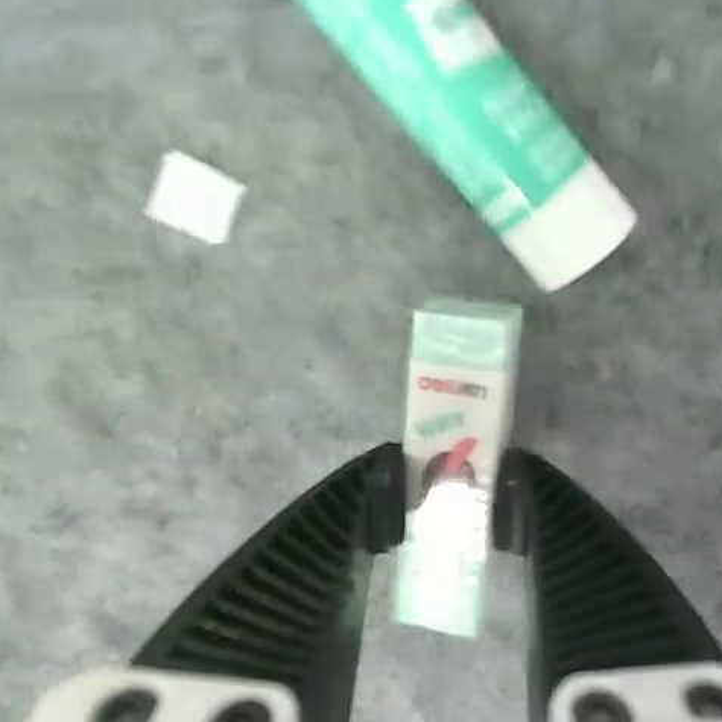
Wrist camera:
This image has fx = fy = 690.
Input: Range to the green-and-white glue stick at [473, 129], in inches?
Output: 4.4 inches
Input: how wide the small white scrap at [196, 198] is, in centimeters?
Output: 1.7 centimeters
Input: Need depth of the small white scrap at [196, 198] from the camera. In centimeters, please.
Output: 13.2 centimeters
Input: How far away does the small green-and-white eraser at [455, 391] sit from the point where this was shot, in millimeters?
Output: 121 millimeters
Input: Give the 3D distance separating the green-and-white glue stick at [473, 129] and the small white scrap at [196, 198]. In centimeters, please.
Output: 5.7 centimeters
